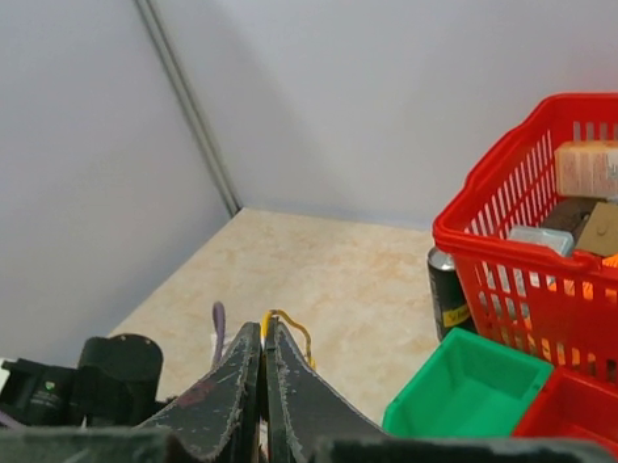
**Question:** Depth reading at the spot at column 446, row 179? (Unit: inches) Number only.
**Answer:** 34.3

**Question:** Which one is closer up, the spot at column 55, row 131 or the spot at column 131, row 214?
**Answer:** spot at column 55, row 131

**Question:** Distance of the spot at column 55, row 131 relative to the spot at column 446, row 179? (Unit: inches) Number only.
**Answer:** 26.8

